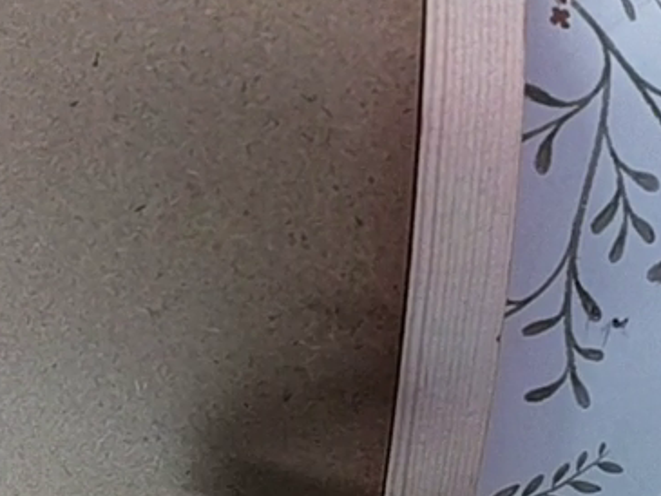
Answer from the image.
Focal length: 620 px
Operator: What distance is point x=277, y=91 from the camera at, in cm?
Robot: Roughly 10.9 cm.
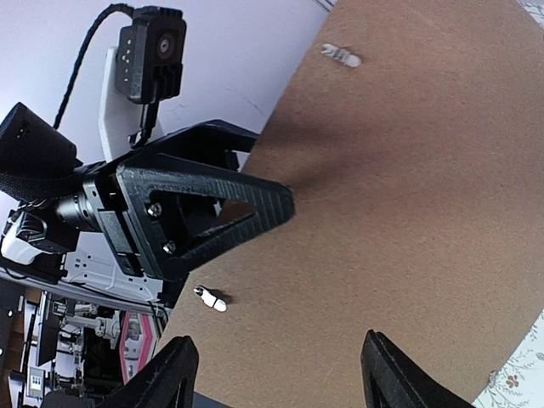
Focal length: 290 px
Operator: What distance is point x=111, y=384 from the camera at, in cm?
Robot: Roughly 255.6 cm.
